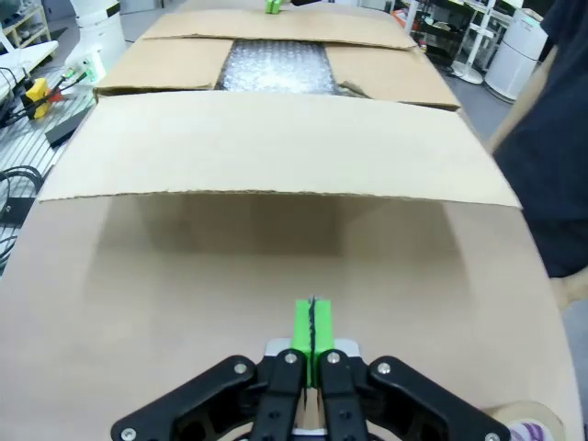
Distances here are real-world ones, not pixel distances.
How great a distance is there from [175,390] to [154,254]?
0.693 ft

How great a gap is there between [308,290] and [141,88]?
235 millimetres

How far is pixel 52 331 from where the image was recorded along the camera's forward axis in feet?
0.721

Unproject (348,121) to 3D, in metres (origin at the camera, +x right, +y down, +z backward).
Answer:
(0.041, -0.082, -0.239)

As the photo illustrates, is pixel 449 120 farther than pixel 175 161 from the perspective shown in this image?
Yes

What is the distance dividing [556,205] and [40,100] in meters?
1.067

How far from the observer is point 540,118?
0.391 metres

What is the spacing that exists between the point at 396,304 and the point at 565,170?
1.162ft

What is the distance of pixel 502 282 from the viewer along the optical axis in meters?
0.289

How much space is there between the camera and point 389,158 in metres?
0.210

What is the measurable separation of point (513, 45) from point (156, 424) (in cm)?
315.5

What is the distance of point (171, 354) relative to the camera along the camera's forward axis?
22.7cm

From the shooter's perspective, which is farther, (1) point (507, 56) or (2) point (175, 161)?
(1) point (507, 56)

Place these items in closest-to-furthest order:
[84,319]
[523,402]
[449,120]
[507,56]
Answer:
1. [523,402]
2. [84,319]
3. [449,120]
4. [507,56]

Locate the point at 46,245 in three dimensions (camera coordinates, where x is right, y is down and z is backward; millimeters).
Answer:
(-253, 17, -267)

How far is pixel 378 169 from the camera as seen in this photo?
20.1 cm

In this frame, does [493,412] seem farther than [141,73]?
No

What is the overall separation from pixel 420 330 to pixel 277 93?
0.236m

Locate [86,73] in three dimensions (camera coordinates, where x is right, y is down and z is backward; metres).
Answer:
(-0.528, -0.397, -0.648)

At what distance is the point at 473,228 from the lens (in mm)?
328

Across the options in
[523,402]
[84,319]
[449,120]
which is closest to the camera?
[523,402]

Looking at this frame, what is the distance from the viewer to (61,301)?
0.777 feet

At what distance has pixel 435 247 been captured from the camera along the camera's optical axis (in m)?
0.309
